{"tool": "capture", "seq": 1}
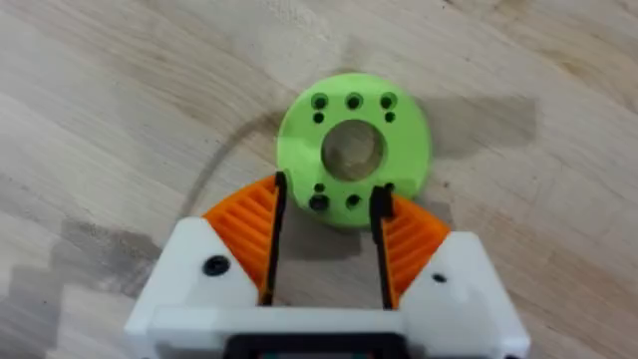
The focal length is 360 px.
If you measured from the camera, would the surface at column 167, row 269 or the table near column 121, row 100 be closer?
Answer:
The surface at column 167, row 269.
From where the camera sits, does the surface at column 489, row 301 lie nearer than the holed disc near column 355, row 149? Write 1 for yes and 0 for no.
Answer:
1
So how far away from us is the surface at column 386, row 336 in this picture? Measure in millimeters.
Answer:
103 mm.
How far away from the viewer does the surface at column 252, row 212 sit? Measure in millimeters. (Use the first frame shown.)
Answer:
172 mm.
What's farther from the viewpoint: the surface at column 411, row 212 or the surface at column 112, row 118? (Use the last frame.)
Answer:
The surface at column 112, row 118.
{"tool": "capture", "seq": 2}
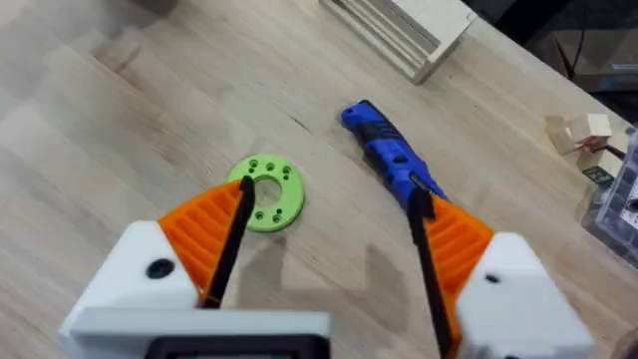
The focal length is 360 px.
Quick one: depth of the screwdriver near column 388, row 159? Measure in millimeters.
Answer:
422 mm.
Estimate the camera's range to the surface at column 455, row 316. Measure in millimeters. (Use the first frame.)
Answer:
116 mm.
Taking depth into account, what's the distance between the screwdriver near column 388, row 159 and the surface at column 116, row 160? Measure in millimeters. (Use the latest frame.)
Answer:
309 mm.
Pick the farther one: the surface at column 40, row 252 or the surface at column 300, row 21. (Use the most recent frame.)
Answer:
The surface at column 300, row 21.
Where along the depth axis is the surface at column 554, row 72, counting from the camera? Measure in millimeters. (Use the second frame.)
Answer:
546 mm.
